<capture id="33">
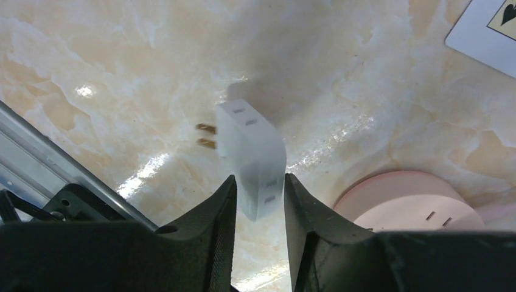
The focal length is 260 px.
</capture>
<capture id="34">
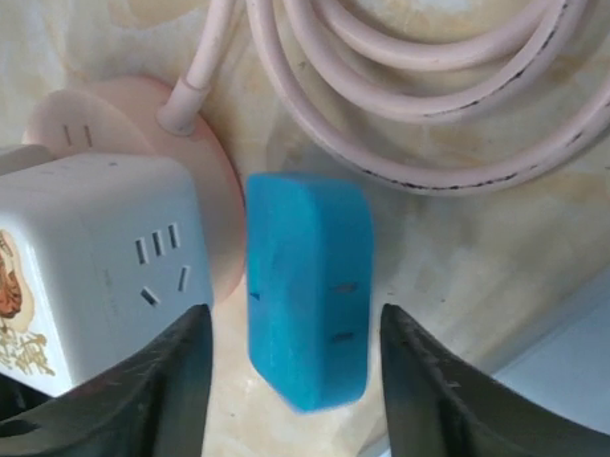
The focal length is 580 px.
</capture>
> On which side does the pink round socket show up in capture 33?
Right.
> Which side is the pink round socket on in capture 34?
Left.
